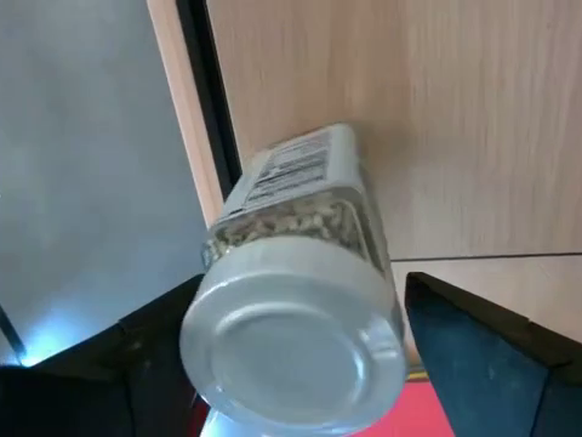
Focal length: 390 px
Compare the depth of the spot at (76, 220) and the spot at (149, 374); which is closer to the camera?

the spot at (149, 374)

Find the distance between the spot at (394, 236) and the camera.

approximately 171 millimeters

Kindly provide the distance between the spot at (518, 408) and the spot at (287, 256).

approximately 45 millimeters

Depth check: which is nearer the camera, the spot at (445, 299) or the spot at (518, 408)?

the spot at (518, 408)

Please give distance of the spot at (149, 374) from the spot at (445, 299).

approximately 62 millimeters

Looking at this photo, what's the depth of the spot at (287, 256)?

approximately 69 millimeters

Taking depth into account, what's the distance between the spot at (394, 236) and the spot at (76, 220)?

approximately 790 millimeters

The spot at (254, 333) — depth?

approximately 69 millimeters

